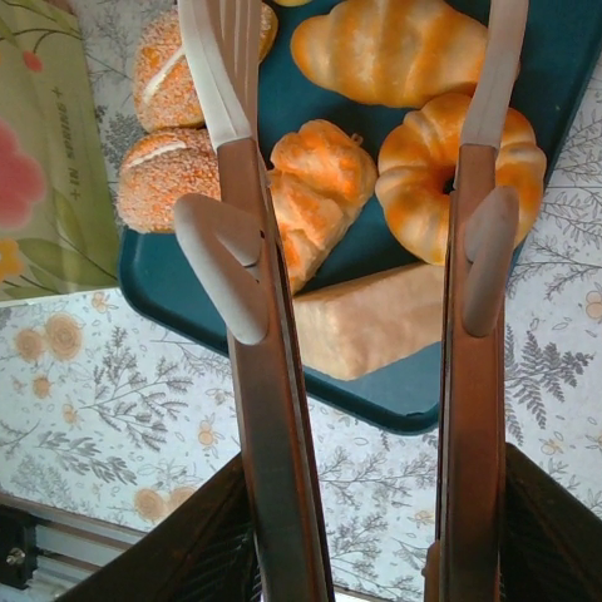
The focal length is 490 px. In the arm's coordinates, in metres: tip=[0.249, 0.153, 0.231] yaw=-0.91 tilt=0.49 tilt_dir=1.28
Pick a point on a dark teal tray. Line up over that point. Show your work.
Dark teal tray: pixel (566, 88)
Going straight down, the gripper lands at: (377, 469)
Error right in the picture ≈ 0.050 m
Error up in the picture ≈ 0.139 m
Picture right, in the arm's axes = (cos(yaw), sin(yaw)) = (cos(-0.91), sin(-0.91)) = (0.614, -0.790)
Picture up, in the arm's axes = (-sin(yaw), cos(yaw)) = (0.790, 0.614)
Move = error right × picture right + error up × picture up = 0.050 × (0.614, -0.790) + 0.139 × (0.790, 0.614) = (0.141, 0.046) m
Goal = tip + move = (0.249, 0.153) + (0.141, 0.046) = (0.390, 0.199) m
Distance to move = √(0.141² + 0.046²) = 0.148 m
Lined up before the move (within 0.02 m)? 0.148 ≥ 0.02, so no
